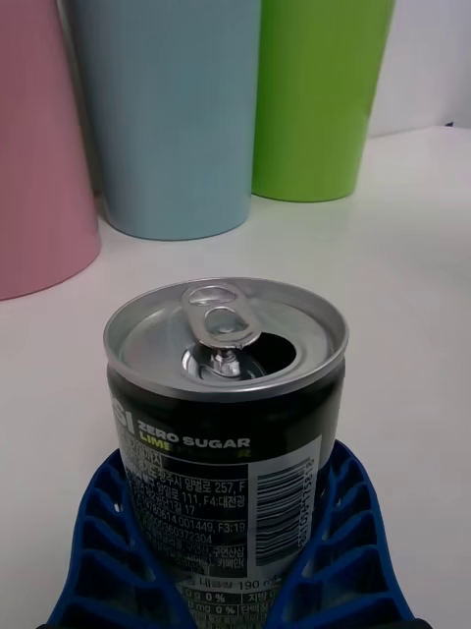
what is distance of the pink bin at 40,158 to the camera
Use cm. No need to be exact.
25

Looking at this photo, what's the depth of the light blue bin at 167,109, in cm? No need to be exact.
29

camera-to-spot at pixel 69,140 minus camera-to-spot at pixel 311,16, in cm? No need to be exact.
-6

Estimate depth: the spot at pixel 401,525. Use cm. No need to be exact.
15

